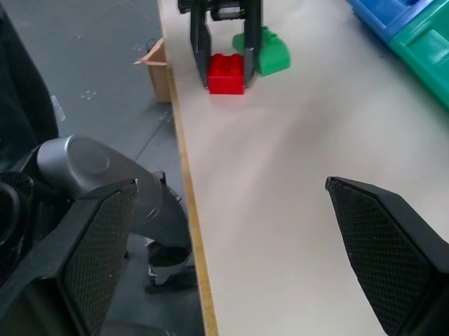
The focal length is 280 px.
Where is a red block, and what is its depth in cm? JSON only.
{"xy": [225, 75], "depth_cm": 23.0}
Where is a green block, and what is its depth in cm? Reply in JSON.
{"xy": [273, 55], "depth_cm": 24.7}
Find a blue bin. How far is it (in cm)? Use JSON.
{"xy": [386, 17], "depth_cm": 23.4}
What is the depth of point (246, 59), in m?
0.227
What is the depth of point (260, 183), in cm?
18.9
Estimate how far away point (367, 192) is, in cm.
7.9
